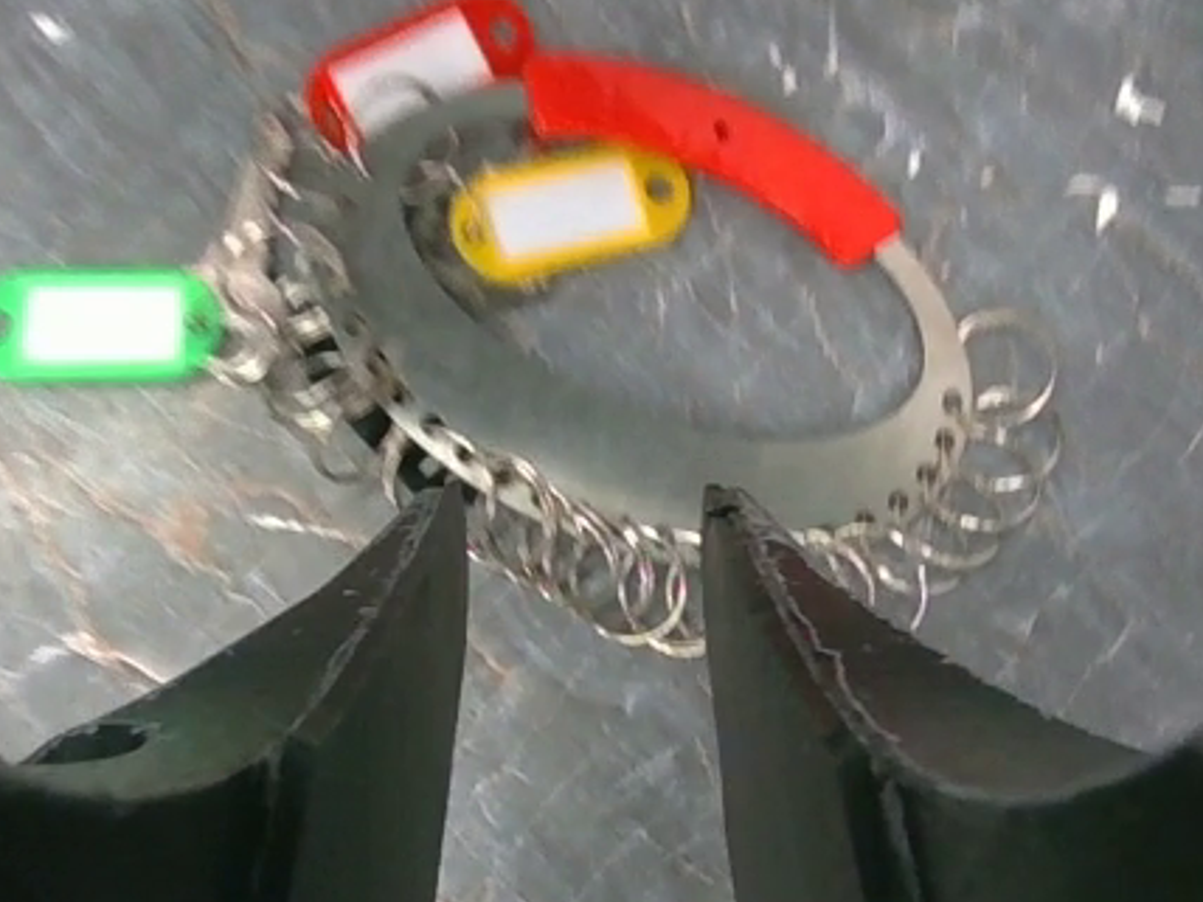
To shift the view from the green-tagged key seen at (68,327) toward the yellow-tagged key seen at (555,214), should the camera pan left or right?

right

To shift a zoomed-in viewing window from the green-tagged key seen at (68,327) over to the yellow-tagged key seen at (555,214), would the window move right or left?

right

